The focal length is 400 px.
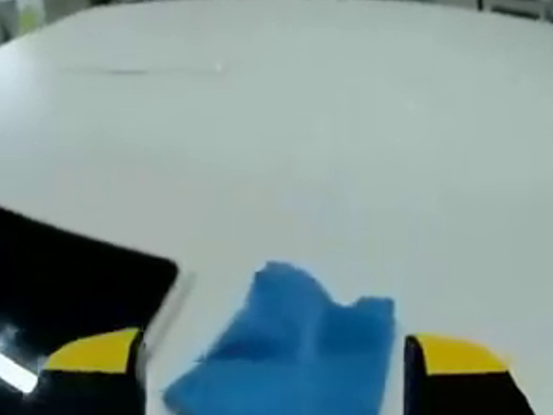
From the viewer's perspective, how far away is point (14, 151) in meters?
0.360

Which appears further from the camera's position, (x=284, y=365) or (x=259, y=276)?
(x=259, y=276)

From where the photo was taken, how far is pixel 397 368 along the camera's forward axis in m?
0.180

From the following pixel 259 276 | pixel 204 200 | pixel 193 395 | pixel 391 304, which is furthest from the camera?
pixel 204 200

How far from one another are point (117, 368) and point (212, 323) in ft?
0.433

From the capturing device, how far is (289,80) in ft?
1.540

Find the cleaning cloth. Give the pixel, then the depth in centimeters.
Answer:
(287, 374), 16.9 centimeters

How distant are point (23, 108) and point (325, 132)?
407 millimetres

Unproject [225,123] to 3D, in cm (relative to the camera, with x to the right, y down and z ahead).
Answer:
(-5.0, -8.3, 38.5)

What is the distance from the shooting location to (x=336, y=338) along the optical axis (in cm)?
18.0

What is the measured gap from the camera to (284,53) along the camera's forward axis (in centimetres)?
55.2

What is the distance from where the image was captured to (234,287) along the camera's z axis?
0.226 metres

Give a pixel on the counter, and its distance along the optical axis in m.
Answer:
(423, 151), 0.331 m

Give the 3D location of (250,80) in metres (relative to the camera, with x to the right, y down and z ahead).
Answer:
(-0.032, -0.157, 0.475)

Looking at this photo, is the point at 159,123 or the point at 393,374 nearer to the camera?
the point at 393,374

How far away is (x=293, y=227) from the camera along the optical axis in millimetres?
265

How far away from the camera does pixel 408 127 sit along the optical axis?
366 millimetres

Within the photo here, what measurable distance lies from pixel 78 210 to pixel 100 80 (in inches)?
12.33

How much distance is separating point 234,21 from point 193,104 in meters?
0.411
